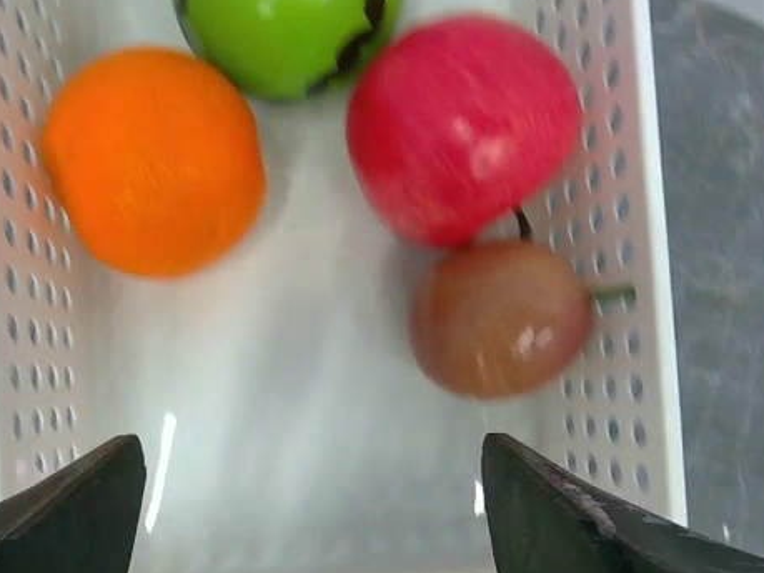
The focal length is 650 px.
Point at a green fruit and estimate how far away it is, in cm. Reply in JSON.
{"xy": [288, 32], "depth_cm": 20.8}
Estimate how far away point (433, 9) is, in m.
0.28
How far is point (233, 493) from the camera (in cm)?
26.9
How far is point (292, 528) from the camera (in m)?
0.27
